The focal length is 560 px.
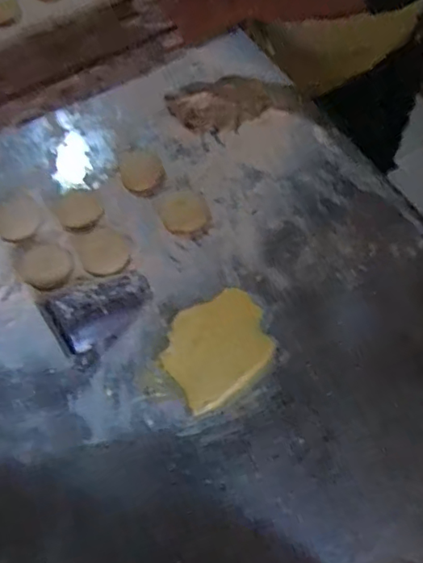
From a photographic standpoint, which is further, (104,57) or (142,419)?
(104,57)

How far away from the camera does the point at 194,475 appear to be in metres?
0.568

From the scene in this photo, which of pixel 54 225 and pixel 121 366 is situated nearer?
pixel 121 366

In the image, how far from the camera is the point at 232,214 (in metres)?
0.764

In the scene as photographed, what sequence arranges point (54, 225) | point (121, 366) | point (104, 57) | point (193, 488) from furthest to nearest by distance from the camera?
point (104, 57) > point (54, 225) > point (121, 366) > point (193, 488)

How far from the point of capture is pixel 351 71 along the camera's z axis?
0.940 metres

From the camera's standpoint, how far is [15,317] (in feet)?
2.261

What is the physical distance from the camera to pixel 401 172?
206.3cm

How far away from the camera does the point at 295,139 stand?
2.714ft

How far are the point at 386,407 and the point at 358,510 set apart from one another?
0.353 ft

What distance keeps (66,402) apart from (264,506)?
0.798 ft

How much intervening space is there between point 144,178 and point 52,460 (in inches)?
15.86

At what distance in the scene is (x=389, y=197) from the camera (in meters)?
0.777

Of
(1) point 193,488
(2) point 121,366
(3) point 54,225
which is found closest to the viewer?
(1) point 193,488

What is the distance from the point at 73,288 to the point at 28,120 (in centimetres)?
34.8

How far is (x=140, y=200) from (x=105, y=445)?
0.343m

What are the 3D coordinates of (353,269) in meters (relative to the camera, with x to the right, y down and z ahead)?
(0.176, -0.014, 0.708)

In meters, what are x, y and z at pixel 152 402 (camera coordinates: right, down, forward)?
(-0.065, 0.134, 0.614)

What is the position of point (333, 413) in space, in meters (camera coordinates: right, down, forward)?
(0.129, 0.139, 0.590)

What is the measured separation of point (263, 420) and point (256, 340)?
9.9 centimetres

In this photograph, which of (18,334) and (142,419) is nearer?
(142,419)

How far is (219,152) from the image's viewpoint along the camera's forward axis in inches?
32.09

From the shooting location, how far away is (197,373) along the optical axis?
0.627 meters
